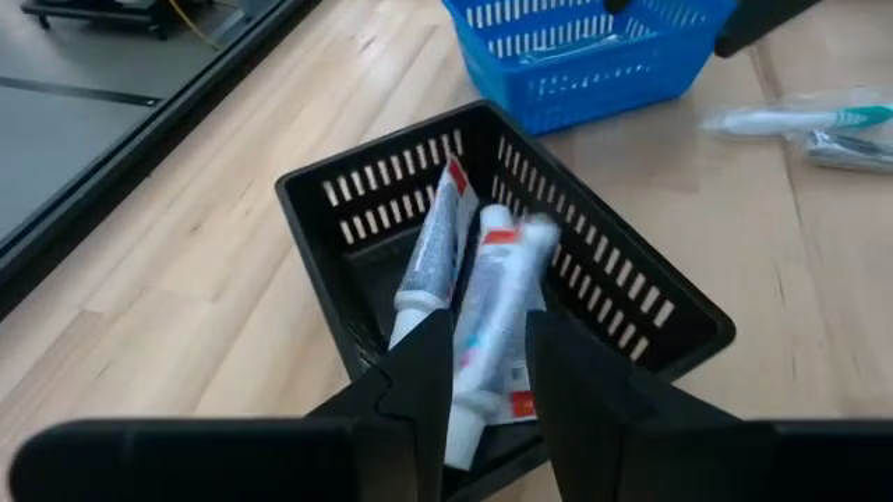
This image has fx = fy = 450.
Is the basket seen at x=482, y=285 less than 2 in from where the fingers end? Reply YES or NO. NO
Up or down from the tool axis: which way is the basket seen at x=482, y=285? down
